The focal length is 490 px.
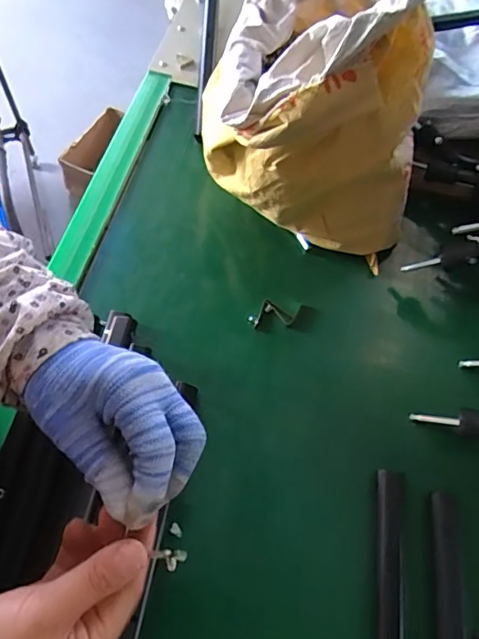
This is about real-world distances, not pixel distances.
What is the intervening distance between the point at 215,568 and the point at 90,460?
0.26 meters

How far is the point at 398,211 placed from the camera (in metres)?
0.55

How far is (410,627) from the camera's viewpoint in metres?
0.45

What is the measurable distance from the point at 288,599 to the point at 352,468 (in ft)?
0.43

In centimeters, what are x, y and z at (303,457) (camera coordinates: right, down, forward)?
(6.1, 13.6, 49.7)

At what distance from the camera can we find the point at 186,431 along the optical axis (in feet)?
0.94

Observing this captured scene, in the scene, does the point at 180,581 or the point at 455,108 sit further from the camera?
the point at 455,108

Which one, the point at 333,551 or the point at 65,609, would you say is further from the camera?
the point at 333,551

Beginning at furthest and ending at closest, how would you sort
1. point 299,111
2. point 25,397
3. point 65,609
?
point 299,111
point 25,397
point 65,609

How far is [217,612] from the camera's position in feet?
1.52

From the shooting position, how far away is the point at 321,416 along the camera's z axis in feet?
1.69

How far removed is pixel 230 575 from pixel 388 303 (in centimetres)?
33.6

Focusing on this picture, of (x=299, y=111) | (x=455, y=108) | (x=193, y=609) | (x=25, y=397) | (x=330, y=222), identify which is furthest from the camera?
(x=455, y=108)

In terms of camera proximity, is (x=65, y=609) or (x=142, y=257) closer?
(x=65, y=609)

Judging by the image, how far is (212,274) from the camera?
566mm

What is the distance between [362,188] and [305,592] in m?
0.39

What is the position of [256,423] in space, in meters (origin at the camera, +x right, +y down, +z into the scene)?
(0.016, 0.105, 0.507)

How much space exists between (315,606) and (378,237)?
1.235ft

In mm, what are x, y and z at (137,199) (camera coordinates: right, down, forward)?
(-132, -155, 619)

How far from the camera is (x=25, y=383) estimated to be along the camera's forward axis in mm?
283

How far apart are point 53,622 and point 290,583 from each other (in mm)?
277

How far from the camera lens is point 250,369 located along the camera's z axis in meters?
0.52

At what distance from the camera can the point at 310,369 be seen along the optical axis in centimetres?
52.8
